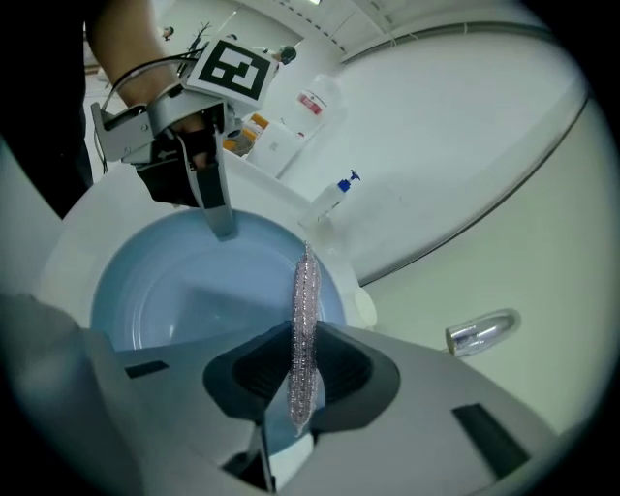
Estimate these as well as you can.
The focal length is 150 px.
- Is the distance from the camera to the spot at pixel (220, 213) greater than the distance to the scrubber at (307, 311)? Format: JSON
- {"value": true}
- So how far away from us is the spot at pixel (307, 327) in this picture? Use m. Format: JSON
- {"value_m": 0.096}
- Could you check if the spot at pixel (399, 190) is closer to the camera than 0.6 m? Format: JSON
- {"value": true}
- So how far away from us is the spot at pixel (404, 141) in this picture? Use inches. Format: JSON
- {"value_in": 13.7}
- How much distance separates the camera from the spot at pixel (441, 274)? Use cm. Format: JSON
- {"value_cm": 31.2}
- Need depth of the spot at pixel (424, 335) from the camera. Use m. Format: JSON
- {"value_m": 0.287}
